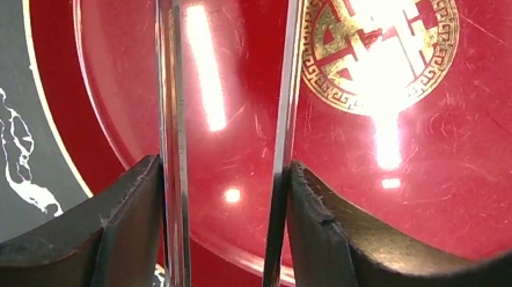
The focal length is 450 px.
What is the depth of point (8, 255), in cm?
6.9
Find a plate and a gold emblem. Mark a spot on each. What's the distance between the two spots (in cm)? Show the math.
Plate: pixel (450, 93), depth ≈ 19.9 cm
Gold emblem: pixel (382, 15), depth ≈ 19.3 cm
Difference across the image ≈ 4.6 cm
Depth difference = 19.9 − 19.3 = 0.6 cm
Straight-line distance = √(difference across the image² + depth difference²) = √(4.6² + 0.6²) = 4.6 cm
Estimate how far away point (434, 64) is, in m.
0.196
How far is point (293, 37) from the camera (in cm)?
20.2
